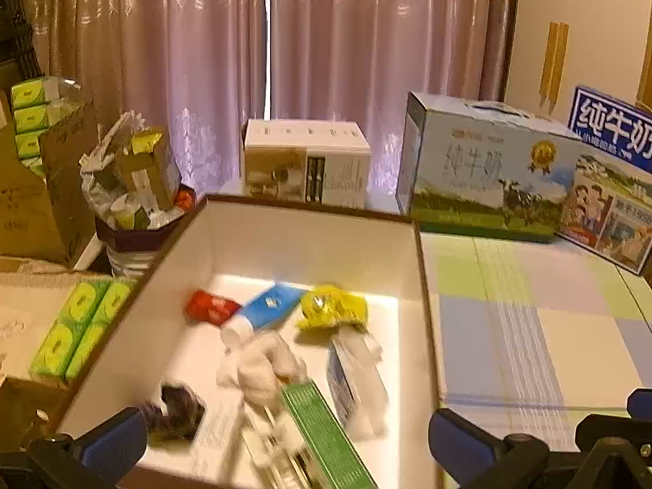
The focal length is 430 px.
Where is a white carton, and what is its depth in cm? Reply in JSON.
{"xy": [306, 165], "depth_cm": 58.7}
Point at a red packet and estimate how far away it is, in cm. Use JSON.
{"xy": [211, 306], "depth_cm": 47.0}
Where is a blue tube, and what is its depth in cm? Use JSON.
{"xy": [262, 313], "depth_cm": 46.5}
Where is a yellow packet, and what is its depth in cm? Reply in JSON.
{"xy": [332, 306], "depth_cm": 48.3}
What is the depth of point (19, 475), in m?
0.076
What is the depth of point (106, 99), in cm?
148.8
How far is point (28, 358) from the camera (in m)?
0.784
